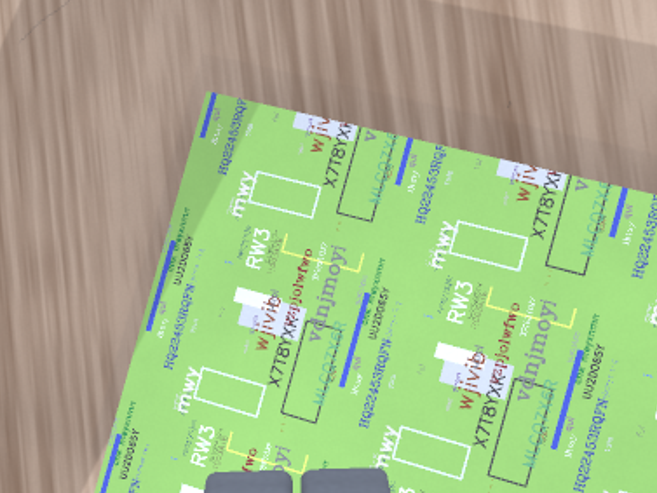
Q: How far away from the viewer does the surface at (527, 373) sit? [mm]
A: 183 mm.
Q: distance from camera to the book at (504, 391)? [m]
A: 0.183 m.
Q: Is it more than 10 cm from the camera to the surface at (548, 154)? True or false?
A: True.
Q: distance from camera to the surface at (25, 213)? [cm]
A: 22.3 cm.
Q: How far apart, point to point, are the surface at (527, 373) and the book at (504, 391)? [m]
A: 0.007 m.
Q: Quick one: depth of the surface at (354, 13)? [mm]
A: 220 mm.
